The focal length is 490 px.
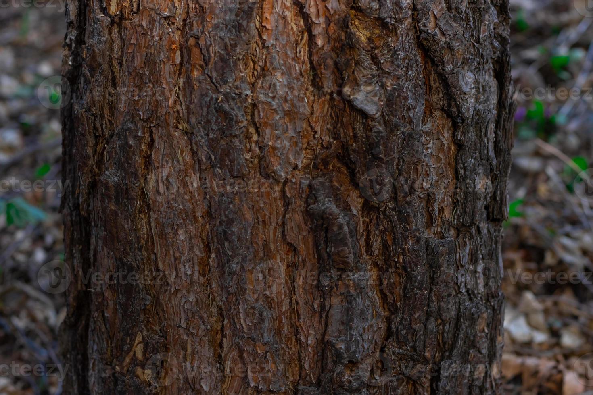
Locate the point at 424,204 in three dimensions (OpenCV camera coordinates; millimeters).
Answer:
(279, 16, 1068)

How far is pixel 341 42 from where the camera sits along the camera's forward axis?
0.95m

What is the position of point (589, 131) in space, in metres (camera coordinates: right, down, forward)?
(1.91, -0.43, 3.19)

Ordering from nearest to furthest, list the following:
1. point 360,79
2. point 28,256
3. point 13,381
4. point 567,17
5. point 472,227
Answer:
point 360,79
point 472,227
point 13,381
point 28,256
point 567,17

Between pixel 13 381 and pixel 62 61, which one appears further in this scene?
pixel 13 381

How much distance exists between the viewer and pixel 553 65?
11.4 feet

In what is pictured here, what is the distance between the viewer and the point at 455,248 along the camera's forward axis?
3.71 ft

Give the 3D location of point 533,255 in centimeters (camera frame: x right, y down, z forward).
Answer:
(124, 30, 256)

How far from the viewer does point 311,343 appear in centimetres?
108

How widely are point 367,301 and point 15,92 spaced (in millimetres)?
4076

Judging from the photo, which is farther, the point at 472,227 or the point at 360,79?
the point at 472,227

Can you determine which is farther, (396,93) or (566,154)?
(566,154)

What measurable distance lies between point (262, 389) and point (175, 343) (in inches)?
8.8

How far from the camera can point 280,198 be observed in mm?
1001

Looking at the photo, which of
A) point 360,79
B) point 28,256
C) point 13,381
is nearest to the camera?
point 360,79

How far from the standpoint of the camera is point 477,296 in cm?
120

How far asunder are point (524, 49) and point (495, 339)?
3.22 m

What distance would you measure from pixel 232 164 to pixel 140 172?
8.5 inches

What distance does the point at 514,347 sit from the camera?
83.7 inches

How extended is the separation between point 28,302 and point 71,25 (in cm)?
177

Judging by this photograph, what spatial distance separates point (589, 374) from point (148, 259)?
1799mm

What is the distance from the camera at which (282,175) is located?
0.99 meters

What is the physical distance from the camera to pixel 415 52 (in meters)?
1.00
